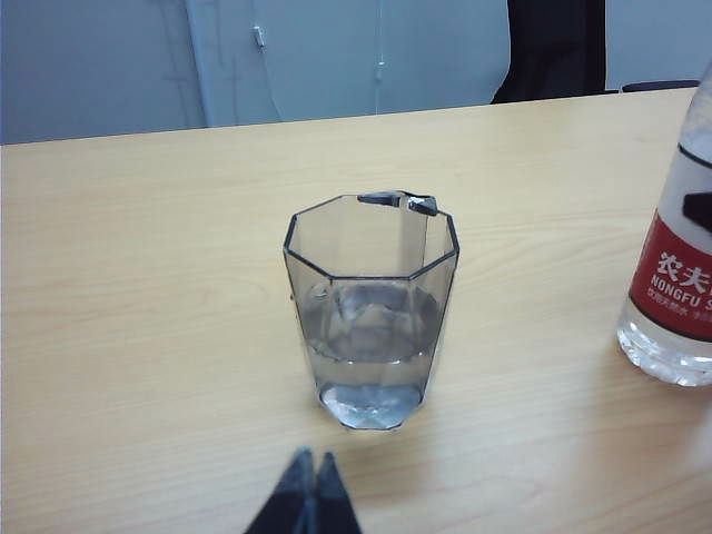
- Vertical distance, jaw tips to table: 13 centimetres
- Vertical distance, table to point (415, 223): 9 centimetres
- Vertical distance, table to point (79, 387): 0 centimetres
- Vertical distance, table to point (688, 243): 9 centimetres
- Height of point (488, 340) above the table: 0 centimetres
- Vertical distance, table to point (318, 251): 8 centimetres
